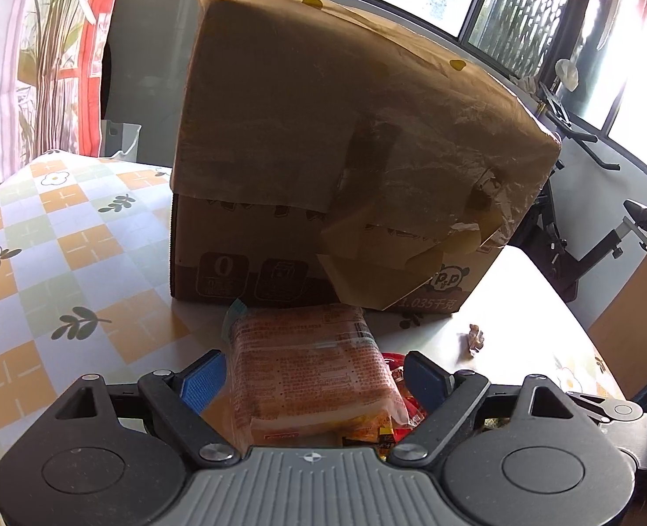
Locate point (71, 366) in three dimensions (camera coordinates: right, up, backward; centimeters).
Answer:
(-16.7, -6.7, -16.3)

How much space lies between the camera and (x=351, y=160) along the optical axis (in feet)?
0.639

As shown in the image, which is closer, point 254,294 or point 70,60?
point 254,294

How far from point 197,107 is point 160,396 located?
5.72 inches

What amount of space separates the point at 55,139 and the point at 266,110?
54.4 cm

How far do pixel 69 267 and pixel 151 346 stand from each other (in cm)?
11.7

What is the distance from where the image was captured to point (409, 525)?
1.52 inches

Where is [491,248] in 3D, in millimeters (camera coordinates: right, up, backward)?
(162, 15, -288)

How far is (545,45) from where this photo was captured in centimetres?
145.1

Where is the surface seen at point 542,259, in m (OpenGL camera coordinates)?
(1.025, 0.026, -1.293)

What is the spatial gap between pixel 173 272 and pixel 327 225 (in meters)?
0.115

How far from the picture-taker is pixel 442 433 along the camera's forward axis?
0.065 meters

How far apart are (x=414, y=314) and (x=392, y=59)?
24.5 centimetres

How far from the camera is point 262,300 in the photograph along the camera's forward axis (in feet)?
0.847

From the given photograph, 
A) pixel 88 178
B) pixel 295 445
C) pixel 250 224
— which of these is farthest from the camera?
pixel 88 178

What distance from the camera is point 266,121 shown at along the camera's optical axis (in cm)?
16.8

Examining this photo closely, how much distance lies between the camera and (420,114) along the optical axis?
0.180m

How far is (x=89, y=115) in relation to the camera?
0.519 m

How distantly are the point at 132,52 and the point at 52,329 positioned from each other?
1.314m

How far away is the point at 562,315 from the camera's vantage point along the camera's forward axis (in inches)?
17.92

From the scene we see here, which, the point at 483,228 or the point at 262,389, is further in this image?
the point at 483,228

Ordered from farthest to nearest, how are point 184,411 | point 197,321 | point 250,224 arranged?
1. point 197,321
2. point 250,224
3. point 184,411

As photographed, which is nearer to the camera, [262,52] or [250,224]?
[262,52]
